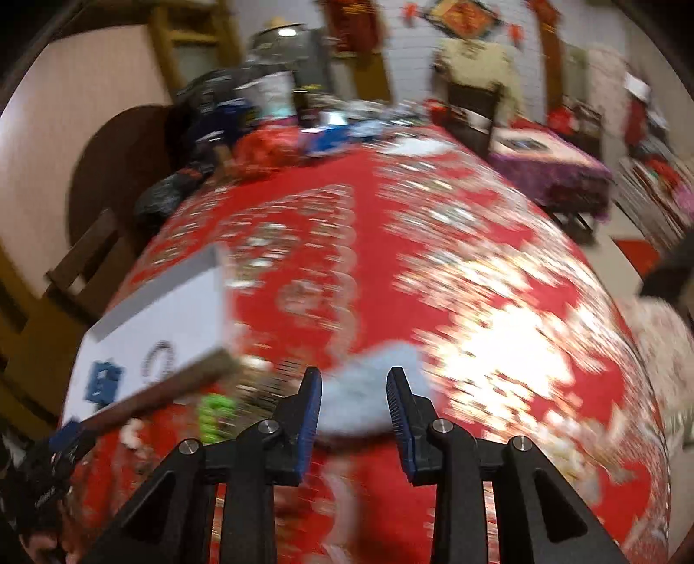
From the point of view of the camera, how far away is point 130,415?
0.215m

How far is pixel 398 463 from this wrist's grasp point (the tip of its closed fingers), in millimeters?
78

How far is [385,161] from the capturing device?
51.0 centimetres

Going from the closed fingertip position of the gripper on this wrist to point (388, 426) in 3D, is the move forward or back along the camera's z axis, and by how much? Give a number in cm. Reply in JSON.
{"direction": "forward", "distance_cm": 2.4}

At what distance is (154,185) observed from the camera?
75.7 centimetres

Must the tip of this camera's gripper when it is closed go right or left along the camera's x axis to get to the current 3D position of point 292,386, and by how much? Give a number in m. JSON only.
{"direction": "left", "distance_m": 0.048}

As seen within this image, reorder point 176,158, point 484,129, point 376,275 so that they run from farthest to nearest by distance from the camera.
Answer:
point 176,158
point 484,129
point 376,275

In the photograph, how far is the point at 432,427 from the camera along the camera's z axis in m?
0.076

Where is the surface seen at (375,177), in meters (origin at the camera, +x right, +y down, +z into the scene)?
(0.049, -0.246, 0.458)

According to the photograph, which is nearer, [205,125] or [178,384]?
[178,384]

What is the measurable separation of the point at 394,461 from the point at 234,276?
0.302m

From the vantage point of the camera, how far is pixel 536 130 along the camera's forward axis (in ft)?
5.096

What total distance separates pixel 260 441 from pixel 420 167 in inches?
20.61

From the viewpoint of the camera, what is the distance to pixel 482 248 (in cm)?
26.9

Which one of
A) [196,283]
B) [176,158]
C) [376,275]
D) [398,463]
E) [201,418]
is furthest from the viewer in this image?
[176,158]

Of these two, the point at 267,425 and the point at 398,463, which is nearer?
the point at 267,425

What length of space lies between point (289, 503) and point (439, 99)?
3039 millimetres

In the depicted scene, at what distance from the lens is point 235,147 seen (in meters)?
0.642

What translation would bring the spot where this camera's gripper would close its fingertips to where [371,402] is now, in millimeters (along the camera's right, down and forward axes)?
(12, 21, 27)

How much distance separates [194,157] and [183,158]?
17.7 cm

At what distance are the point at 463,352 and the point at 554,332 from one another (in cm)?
9.0

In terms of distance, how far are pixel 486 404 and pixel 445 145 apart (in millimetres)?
615

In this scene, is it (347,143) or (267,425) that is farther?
(347,143)

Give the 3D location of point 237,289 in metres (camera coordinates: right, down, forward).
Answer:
(-0.142, -0.024, 0.319)

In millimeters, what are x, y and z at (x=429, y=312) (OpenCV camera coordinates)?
(71, 4, 231)

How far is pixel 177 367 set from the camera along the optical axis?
0.254 m

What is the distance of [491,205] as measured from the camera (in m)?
0.323
